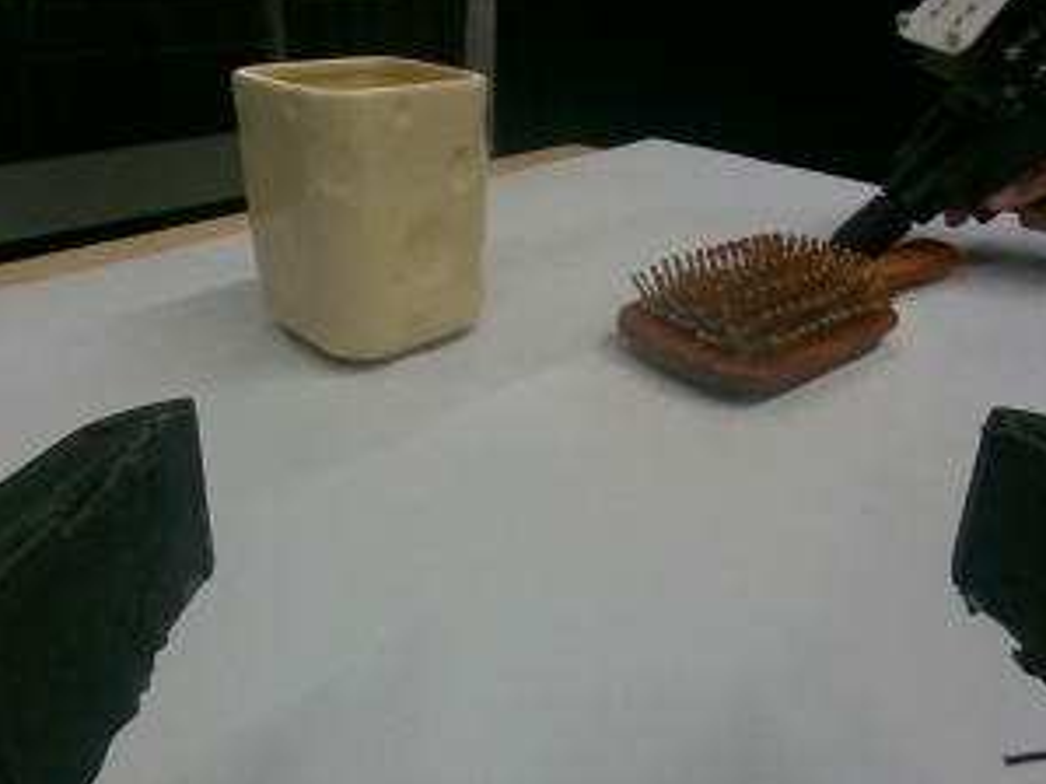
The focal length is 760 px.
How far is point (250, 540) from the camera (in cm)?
23.0
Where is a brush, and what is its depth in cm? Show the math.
Pixel: (764, 306)
Edge pixels: (620, 313), (897, 313)
Apparent span = 897 - 620 = 277 px
Physical span ≈ 12.6 cm
Distance = focal length * physical span / apparent span = 760 * 12.6 / 277 = 34.6 cm
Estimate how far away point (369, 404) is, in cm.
30.0
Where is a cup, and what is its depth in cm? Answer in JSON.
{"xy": [365, 148], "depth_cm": 27.5}
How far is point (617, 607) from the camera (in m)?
0.211
